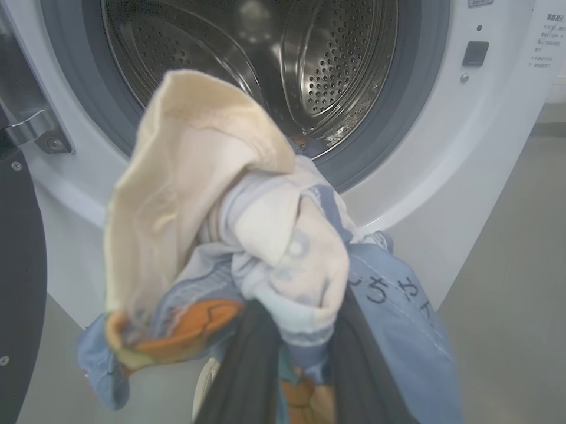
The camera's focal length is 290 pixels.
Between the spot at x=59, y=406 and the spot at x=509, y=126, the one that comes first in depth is the spot at x=509, y=126.
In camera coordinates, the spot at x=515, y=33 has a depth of 23 cm.
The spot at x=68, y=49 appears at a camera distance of 23 cm.
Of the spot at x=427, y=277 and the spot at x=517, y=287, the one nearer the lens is the spot at x=427, y=277.
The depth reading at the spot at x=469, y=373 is 43 cm.
